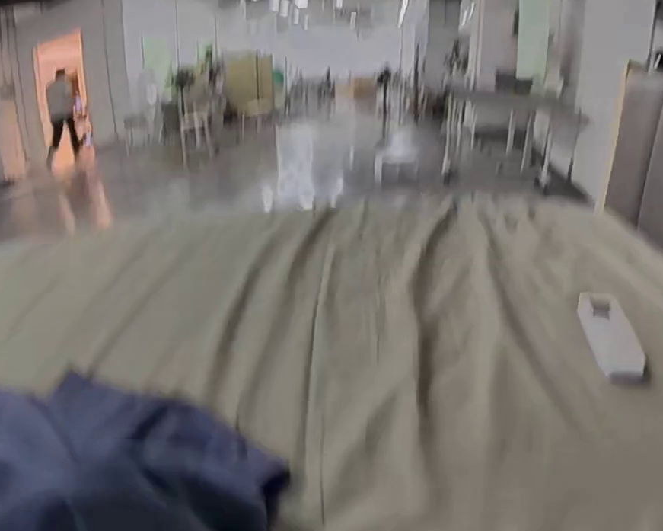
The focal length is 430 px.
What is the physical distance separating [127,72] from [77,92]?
1.10m

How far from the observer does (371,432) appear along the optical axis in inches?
12.67

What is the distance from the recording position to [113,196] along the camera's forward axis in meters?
3.81

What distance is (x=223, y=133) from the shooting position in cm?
585.2

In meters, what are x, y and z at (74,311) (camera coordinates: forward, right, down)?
(0.572, -0.377, 0.044)

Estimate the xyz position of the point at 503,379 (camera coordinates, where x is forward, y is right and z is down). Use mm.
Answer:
(367, 159, 100)

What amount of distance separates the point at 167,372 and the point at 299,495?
0.21 m

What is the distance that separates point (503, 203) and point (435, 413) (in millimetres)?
667

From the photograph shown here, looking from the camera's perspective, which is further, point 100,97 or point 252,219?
point 100,97

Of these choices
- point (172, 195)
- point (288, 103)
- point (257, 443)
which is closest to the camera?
point (257, 443)

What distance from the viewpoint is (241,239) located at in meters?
0.75

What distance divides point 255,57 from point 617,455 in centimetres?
732.8

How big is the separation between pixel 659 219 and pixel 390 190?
2.29 m

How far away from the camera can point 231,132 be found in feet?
19.44

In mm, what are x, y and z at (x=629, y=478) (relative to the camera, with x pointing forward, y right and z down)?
(247, 230, 152)

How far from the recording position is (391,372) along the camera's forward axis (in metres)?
0.39

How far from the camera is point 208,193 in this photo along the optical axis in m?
3.29

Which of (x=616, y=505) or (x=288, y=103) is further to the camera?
(x=288, y=103)

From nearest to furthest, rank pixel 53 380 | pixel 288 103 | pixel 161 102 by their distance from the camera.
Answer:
1. pixel 53 380
2. pixel 161 102
3. pixel 288 103

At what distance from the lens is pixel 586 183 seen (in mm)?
2708

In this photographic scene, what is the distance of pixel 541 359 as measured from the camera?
1.275 ft

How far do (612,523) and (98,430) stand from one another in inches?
16.57
